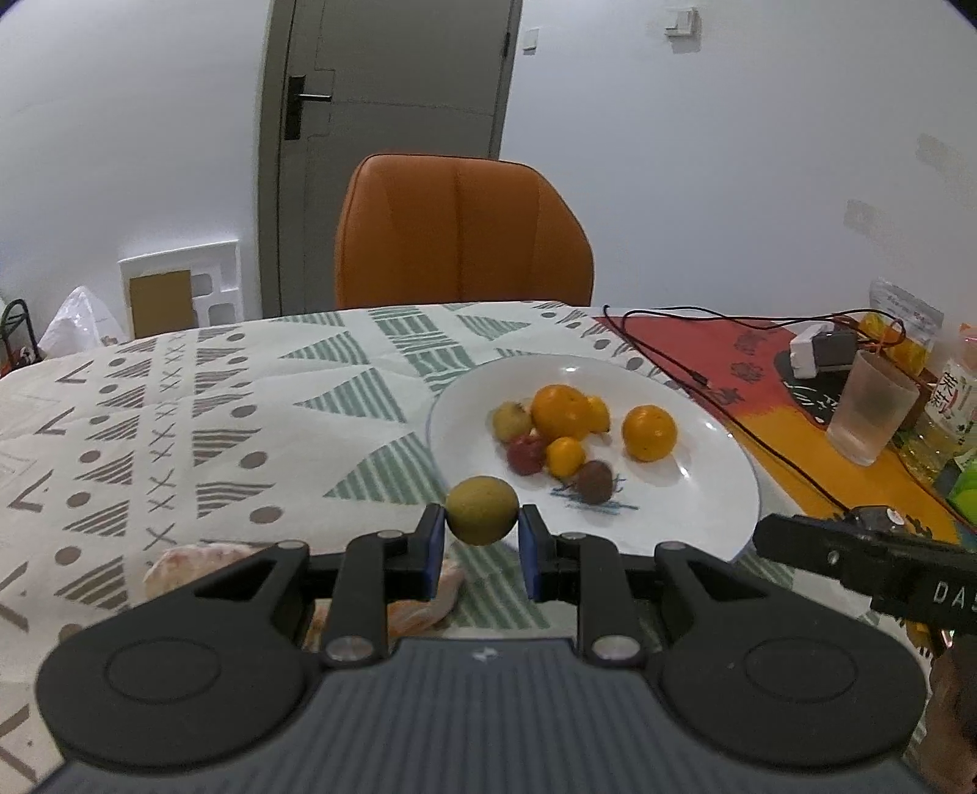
Q: For the small red fruit at x=527, y=451 and the yellow-green round fruit at x=483, y=506 to be equally far from the camera by moving only the small red fruit at x=527, y=451, should the small red fruit at x=527, y=451 go toward the camera or away from the camera?
A) away from the camera
B) toward the camera
A: B)
Q: A crop window is centered on the yellow-green round fruit at x=483, y=506. To re-center it on the frosted cup, which way should it slide, right or left?
A) right
B) left
A: A)
Q: To make the centring error on the frosted cup worse, should the camera be rotated left or right?
A) left
B) right
A: A)
Q: Would the camera flash's light be weaker by the time it reached the frosted cup than at the yellow-green round fruit at x=483, y=506?
A) no
B) yes
A: B)
Q: After a pan to centre the white plate at x=700, y=497 that stops halfway, on which side of centre does the white plate at x=700, y=497 remain, right or left?
A) left
B) right
A: B)
Q: Would the white plate at x=700, y=497 be on the left or right hand side of a person facing the camera head-on?
A) left
B) right
A: A)
